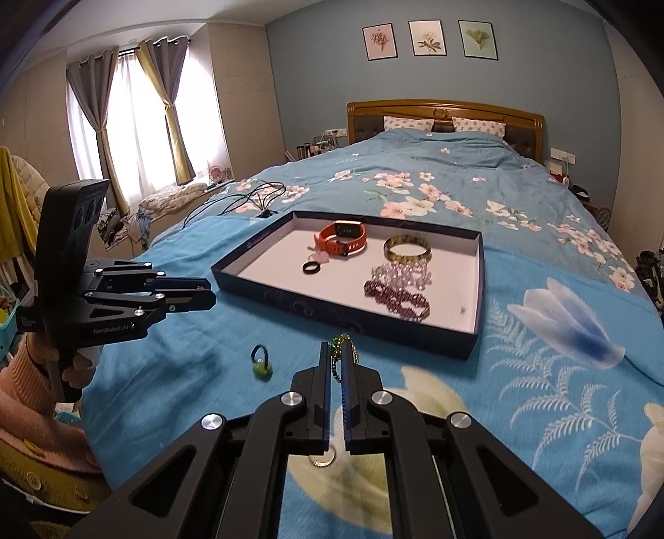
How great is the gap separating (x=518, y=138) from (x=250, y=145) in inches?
100.61

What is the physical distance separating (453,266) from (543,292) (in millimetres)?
120

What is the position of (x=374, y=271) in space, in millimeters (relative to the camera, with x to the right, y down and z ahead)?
(48, -18, 292)

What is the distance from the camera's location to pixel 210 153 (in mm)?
2254

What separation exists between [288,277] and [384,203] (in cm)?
38.7

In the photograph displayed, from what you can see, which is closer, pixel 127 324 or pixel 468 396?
pixel 127 324

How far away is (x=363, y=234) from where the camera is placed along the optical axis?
13.09 inches

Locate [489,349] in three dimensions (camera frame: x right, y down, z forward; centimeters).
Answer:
(13.4, 5.4, 18.5)

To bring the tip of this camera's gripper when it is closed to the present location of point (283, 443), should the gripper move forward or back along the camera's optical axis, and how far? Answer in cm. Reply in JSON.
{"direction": "back", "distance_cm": 7.0}

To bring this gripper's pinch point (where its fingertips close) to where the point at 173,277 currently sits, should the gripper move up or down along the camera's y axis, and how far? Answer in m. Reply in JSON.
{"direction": "up", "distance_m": 0.045}

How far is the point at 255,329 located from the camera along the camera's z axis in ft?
0.795

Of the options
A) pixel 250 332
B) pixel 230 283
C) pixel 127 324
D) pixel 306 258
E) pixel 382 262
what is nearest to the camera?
pixel 127 324

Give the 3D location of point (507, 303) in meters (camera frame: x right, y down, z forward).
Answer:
(0.182, 0.017, 0.222)

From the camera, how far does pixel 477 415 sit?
0.142m

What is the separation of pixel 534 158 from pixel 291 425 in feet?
7.559

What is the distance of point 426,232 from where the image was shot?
0.324m

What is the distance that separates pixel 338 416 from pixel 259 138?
115.91 inches

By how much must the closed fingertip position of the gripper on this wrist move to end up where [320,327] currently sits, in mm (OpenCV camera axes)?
(-13, 1, 107)

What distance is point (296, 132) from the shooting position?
8.333 ft

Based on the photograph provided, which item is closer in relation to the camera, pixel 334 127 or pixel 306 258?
pixel 306 258

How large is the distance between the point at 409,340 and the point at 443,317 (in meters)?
0.051

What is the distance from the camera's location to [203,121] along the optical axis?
1.985 meters

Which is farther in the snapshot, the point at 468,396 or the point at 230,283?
the point at 230,283

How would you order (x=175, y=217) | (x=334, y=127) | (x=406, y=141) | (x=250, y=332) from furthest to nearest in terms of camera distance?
(x=334, y=127) → (x=175, y=217) → (x=406, y=141) → (x=250, y=332)

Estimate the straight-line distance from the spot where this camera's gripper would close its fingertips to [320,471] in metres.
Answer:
0.081

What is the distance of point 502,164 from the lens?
3.955ft

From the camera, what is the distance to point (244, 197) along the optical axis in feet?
3.217
